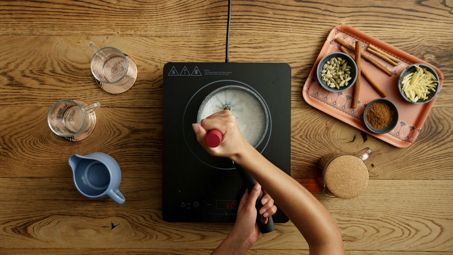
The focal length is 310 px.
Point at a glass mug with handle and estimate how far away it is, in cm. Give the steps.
Location: (70, 117)
Endpoints: (47, 122), (100, 106)
Apparent span = sqrt((100 - 47)^2 + (122 - 106)^2) = 55 px
True span: about 11.8 cm
Depth = focal length * true span / apparent span = 310 * 11.8 / 55 = 66.5 cm
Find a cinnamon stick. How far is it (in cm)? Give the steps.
Location: (358, 76)
Endpoints: (354, 108), (359, 41)
Apparent span = sqrt((359 - 354)^2 + (108 - 41)^2) = 67 px
True span: about 14.4 cm
Depth = focal length * true span / apparent span = 310 * 14.4 / 67 = 66.6 cm
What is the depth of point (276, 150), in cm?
63.8
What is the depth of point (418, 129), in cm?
68.0
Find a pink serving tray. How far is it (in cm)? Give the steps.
Location: (366, 91)
Endpoints: (319, 54), (422, 124)
Apparent span = sqrt((422 - 319)^2 + (124 - 54)^2) = 125 px
True span: about 27.3 cm
Depth = focal length * true span / apparent span = 310 * 27.3 / 125 = 67.7 cm
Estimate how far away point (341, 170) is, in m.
0.624
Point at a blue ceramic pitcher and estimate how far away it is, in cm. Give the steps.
Location: (97, 176)
Endpoints: (71, 155), (125, 200)
Apparent span = sqrt((125 - 71)^2 + (200 - 155)^2) = 70 px
True span: about 14.1 cm
Depth = focal length * true span / apparent span = 310 * 14.1 / 70 = 62.4 cm
